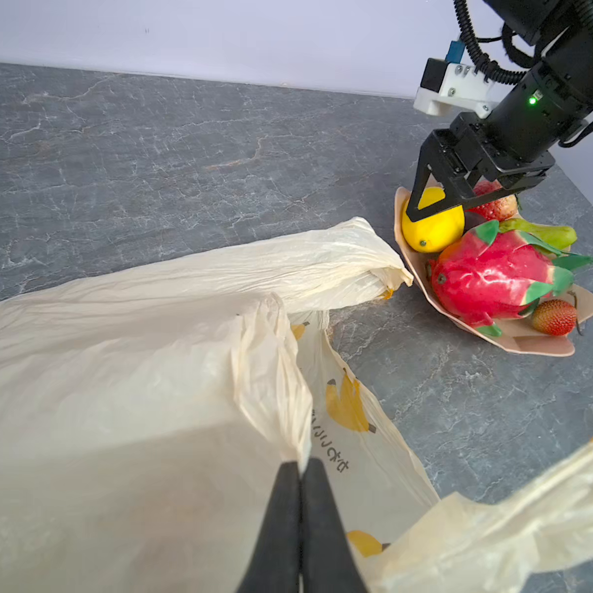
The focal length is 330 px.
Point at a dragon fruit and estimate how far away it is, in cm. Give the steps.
Position in the image: (493, 273)
Opposite edges: (479, 225), (534, 306)
Size in pixels = √((534 - 479)² + (306 - 225)²) = 98 px
Actual size ≈ 9.3 cm
Depth = focal length · actual size / size in pixels = 330 · 9.3 / 98 = 31.3 cm
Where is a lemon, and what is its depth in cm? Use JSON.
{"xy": [431, 233], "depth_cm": 36.8}
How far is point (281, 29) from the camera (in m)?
0.536
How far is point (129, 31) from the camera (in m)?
0.485
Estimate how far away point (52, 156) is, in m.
0.391
